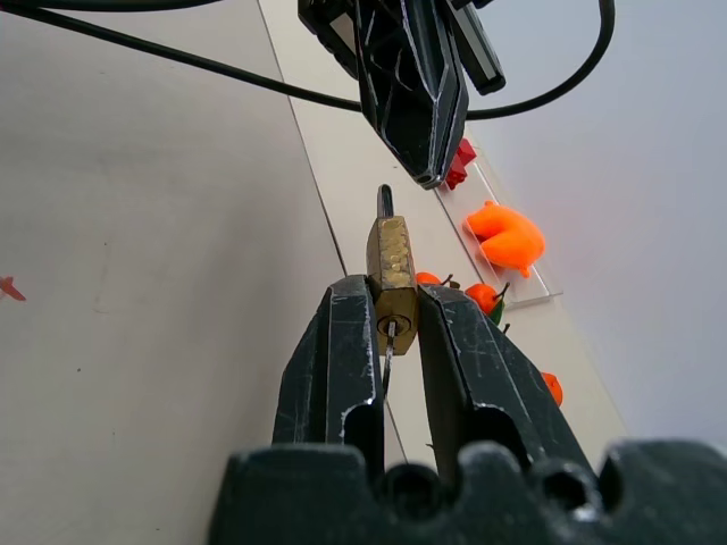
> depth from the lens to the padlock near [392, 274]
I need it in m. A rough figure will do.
0.10 m.
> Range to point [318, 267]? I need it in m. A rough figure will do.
0.35 m.
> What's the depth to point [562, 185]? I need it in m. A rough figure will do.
0.61 m.
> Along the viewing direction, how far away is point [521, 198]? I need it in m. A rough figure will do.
0.64 m.
